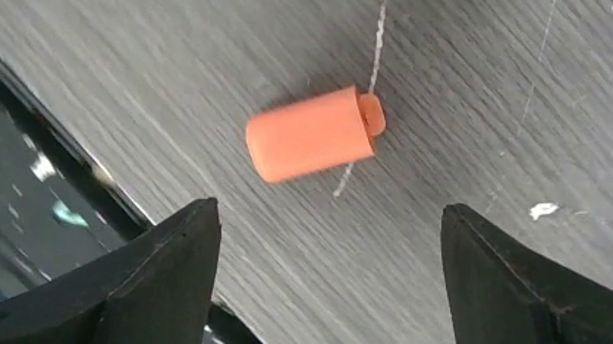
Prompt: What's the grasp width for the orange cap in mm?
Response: 23 mm

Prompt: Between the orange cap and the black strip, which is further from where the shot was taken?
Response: The black strip

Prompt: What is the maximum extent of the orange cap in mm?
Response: 48 mm

